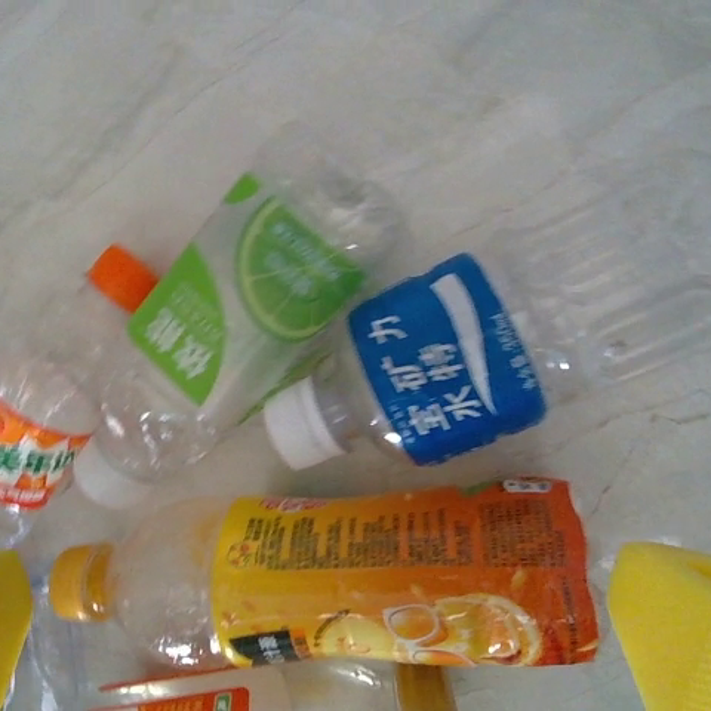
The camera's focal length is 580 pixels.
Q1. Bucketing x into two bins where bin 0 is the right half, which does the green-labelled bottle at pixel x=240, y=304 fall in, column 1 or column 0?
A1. Column 1.

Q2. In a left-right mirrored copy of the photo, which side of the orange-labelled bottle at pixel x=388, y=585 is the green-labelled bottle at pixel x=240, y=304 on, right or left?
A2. Right.

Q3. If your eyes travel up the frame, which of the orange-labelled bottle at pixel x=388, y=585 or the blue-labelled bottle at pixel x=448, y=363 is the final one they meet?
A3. The blue-labelled bottle.

